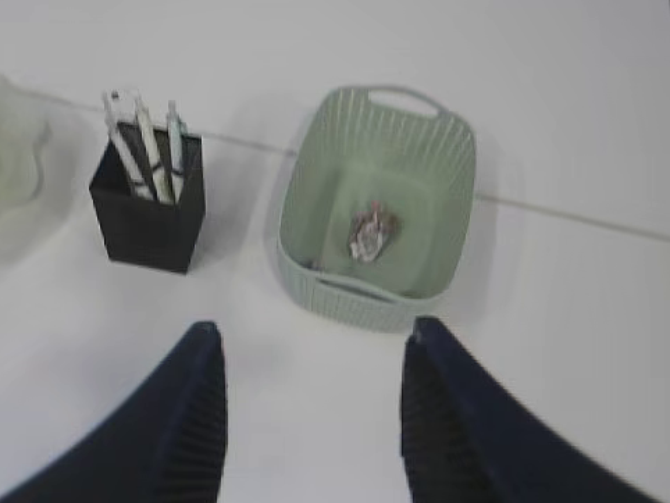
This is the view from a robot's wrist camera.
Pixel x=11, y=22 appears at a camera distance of 0.743 meters.
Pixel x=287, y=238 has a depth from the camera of 0.601 meters.
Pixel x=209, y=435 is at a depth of 0.103 meters.
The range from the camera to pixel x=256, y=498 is 0.535 meters.
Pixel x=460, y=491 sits 0.087 meters from the camera.
